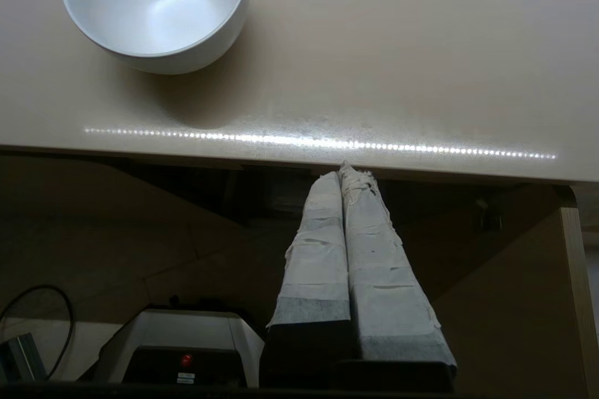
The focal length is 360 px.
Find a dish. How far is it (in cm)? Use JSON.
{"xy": [155, 27], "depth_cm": 26.3}
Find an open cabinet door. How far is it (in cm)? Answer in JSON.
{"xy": [521, 310], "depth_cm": 36.1}
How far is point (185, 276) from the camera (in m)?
1.158
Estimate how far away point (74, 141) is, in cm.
26.4
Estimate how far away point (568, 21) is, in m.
0.285
